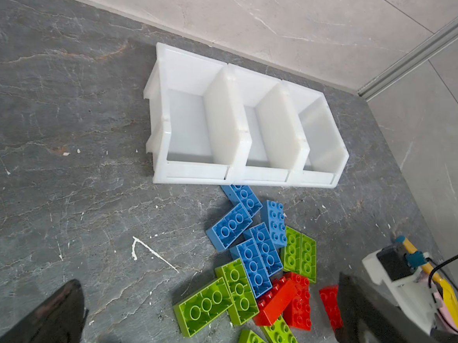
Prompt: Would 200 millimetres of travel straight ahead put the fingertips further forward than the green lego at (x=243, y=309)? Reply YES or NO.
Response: YES

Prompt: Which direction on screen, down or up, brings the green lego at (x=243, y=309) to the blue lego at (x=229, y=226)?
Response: Up

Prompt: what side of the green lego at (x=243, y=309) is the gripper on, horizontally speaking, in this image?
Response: Left

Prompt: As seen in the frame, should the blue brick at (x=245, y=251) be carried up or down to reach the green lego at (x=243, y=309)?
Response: Down

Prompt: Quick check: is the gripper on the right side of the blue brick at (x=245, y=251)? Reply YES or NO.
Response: NO

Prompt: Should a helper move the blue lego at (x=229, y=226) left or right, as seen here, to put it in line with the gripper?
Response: Left

